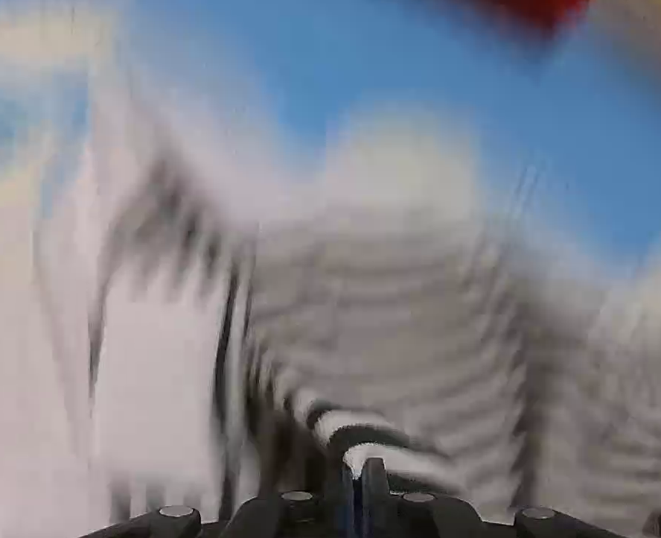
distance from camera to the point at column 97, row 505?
19.4 centimeters
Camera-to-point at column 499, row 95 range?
51.9 centimeters
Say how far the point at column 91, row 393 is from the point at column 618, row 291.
39.3 centimeters
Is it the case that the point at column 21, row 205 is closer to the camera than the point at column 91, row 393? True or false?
False
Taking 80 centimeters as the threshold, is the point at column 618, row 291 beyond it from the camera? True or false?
False
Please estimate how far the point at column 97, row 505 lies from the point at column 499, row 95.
49.8 centimeters
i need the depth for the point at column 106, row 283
23.8 centimeters
